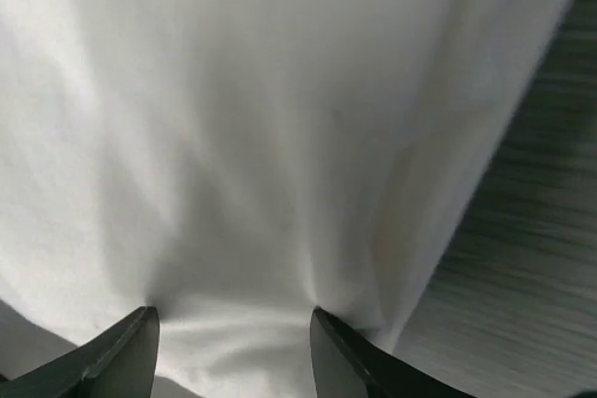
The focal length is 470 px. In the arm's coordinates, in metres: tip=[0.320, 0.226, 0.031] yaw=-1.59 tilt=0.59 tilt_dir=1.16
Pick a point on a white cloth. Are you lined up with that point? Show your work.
White cloth: at (217, 132)
Going straight down, the gripper lands at: (242, 307)
Error right in the picture ~ -0.010 m
Error up in the picture ~ 0.057 m
Picture right, in the arm's axes = (cos(yaw), sin(yaw)) = (cos(-1.59), sin(-1.59)) = (-0.019, -1.000)
Picture up, in the arm's axes = (-sin(yaw), cos(yaw)) = (1.000, -0.019)
Move = error right * picture right + error up * picture up = -0.010 * (-0.019, -1.000) + 0.057 * (1.000, -0.019) = (0.057, 0.009) m
Target = tip + move = (0.320, 0.226) + (0.057, 0.009) = (0.377, 0.235) m
Length of the move = sqrt(0.057**2 + 0.009**2) = 0.058 m
Lined up (within 0.02 m)? 0.058 >= 0.02, so no
